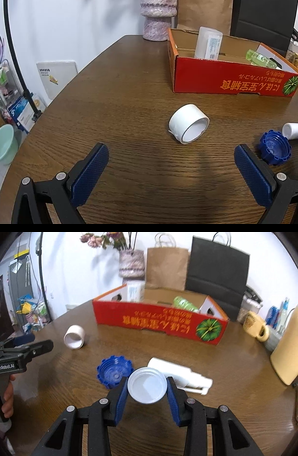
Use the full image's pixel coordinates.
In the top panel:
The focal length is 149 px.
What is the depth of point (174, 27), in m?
0.55
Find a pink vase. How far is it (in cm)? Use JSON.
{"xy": [159, 12], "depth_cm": 42.1}
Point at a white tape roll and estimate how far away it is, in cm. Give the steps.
Pixel: (188, 122)
Opposite edges: (174, 137), (201, 111)
Span in pixels = sqrt((201 - 174)**2 + (137 - 111)**2) = 37 px
Physical span ~ 4.2 cm
Distance = focal length * physical span / span in pixels = 149 * 4.2 / 37 = 16.9 cm
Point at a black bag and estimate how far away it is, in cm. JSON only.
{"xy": [265, 12], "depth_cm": 38.1}
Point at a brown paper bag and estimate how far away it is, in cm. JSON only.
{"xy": [204, 5], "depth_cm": 44.2}
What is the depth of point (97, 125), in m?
0.19
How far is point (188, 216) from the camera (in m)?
0.11
